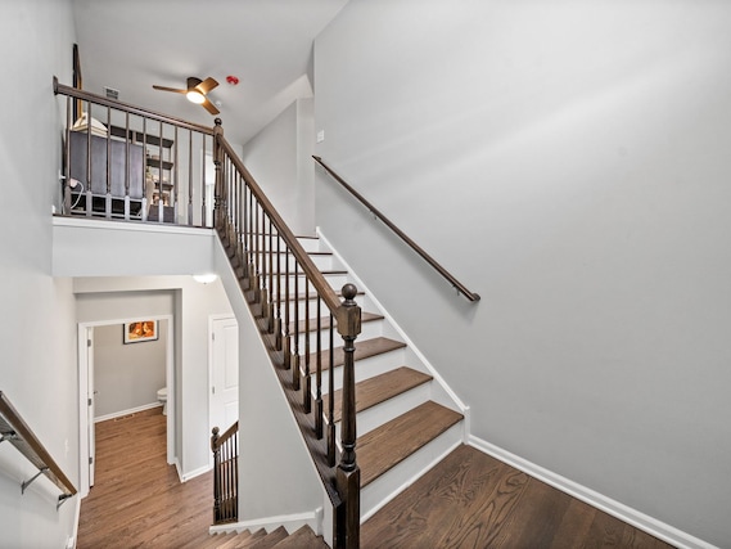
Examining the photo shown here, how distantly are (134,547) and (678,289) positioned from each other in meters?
4.41

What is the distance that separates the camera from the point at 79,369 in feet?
11.2

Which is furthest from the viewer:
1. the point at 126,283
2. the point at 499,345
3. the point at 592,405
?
the point at 126,283

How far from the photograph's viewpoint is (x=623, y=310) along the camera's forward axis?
63.4 inches

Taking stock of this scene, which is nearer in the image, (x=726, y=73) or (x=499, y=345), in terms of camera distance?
(x=726, y=73)

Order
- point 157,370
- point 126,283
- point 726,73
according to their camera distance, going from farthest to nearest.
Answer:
point 157,370, point 126,283, point 726,73

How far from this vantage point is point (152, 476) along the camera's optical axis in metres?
4.02

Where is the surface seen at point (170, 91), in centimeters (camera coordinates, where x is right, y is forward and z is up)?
(-267, 438, 248)

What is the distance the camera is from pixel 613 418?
1.64 meters

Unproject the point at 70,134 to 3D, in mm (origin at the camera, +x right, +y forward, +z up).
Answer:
(-2109, 2249, 998)

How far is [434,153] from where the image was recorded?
7.72 ft

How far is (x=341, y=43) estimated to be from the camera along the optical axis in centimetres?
320

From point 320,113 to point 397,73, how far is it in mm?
1082

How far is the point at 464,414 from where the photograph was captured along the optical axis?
2.14 metres

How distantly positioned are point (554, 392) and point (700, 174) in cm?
116

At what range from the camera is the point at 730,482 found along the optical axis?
1.38 meters

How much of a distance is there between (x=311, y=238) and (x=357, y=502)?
2.40 m

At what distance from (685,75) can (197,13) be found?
3.91 meters

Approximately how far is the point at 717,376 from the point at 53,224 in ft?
11.2

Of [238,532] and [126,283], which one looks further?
[126,283]

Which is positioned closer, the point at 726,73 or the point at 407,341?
the point at 726,73

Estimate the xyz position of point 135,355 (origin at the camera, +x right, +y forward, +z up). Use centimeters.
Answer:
(-422, 585, -148)

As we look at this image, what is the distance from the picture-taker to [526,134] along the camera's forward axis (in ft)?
6.32
